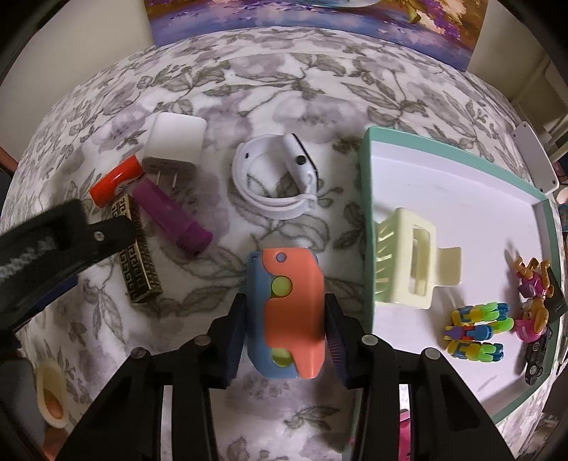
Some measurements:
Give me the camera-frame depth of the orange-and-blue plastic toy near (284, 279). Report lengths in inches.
Approx. 4.2 in.
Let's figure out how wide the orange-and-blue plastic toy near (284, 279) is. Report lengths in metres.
Approx. 0.039 m.
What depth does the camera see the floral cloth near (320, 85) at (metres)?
Approx. 0.167 m.
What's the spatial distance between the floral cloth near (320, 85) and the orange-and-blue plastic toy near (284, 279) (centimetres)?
Approx. 18.3 cm.
